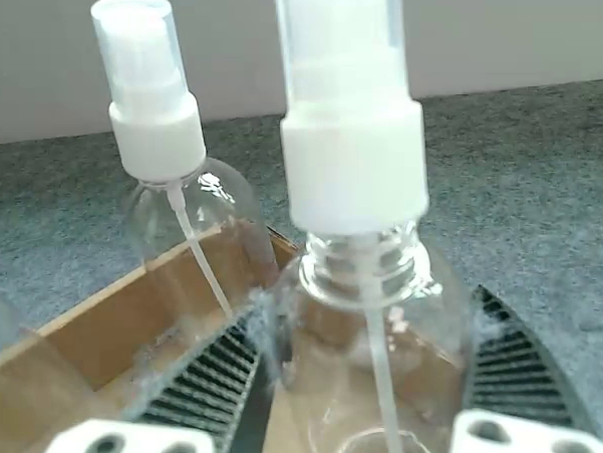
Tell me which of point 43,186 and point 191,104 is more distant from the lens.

point 43,186

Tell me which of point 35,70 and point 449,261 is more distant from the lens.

point 35,70

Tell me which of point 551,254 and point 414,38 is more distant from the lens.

point 414,38

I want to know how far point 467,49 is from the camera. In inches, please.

12.9 inches

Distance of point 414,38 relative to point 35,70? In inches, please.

11.9 inches

